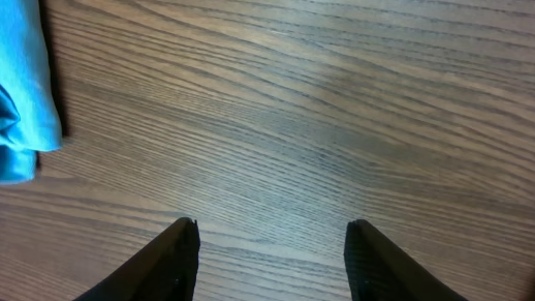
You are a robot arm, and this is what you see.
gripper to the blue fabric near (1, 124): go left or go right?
Easy: left.
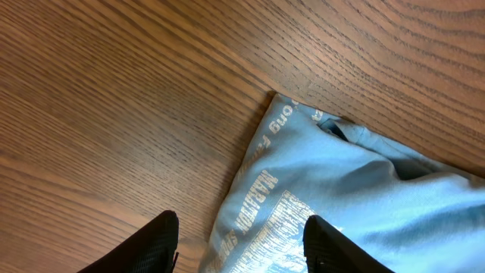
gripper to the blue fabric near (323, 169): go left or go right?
Easy: right.
